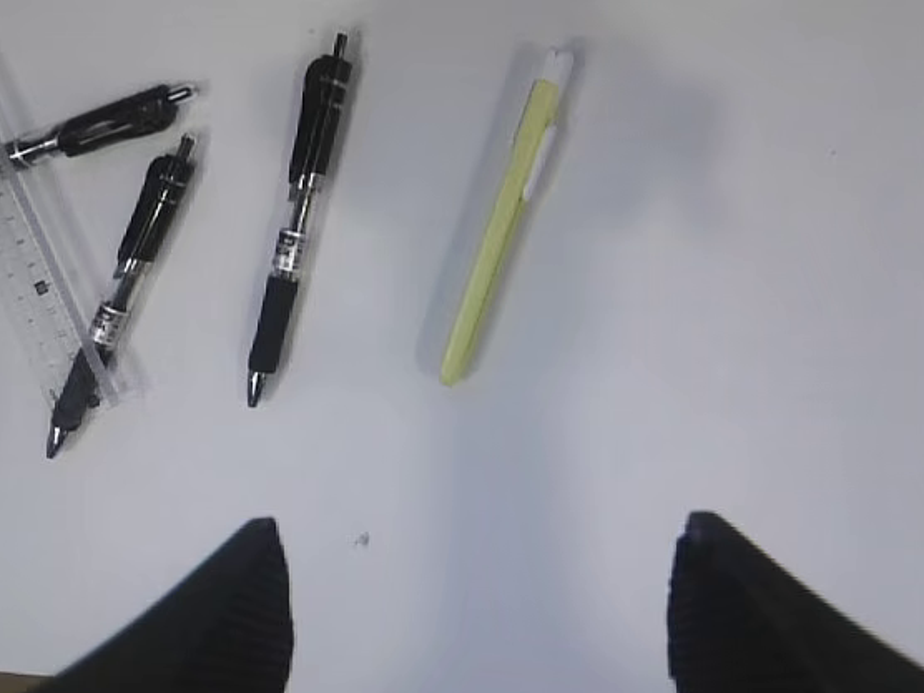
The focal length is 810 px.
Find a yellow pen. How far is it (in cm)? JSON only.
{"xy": [535, 133], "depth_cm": 29.0}
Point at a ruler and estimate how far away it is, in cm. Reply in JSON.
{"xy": [25, 266], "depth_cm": 34.5}
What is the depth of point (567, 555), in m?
0.322
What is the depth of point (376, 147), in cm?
31.3
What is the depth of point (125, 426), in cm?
34.9
